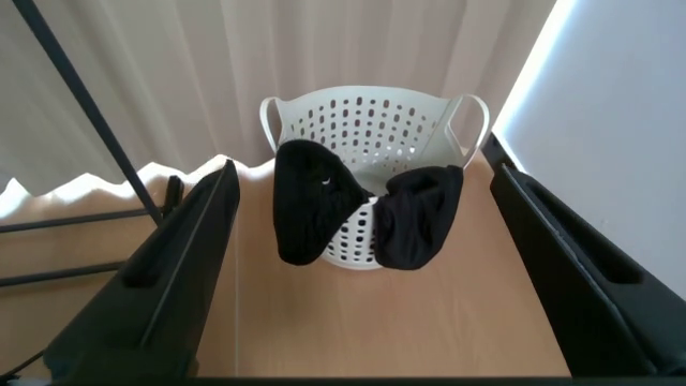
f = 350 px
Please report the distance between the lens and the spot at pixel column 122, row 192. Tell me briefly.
I'd estimate 102.2 centimeters.

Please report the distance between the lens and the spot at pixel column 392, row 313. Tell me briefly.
I'd say 83.2 centimeters.

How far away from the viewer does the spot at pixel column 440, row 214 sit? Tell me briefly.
About 64.6 centimeters from the camera.

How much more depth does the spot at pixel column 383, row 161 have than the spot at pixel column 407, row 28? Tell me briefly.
Depth difference is 19.5 centimeters.

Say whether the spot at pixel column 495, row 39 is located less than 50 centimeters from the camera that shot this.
no

